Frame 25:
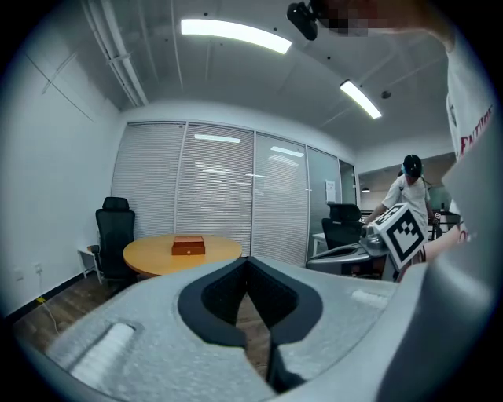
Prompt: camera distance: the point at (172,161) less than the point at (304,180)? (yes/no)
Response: yes

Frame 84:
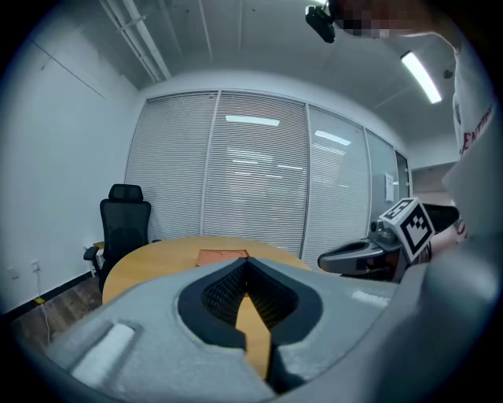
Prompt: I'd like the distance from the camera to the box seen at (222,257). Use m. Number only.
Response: 0.51

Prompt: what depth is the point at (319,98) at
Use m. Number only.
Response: 1.24

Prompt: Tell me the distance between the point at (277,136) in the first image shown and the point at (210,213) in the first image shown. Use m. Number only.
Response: 1.73

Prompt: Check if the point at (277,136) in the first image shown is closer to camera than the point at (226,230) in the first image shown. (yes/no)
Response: no

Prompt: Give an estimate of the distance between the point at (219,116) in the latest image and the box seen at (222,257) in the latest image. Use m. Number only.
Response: 1.37

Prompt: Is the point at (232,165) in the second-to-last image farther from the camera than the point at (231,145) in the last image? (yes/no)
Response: yes

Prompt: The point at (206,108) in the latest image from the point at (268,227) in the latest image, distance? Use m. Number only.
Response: 1.52

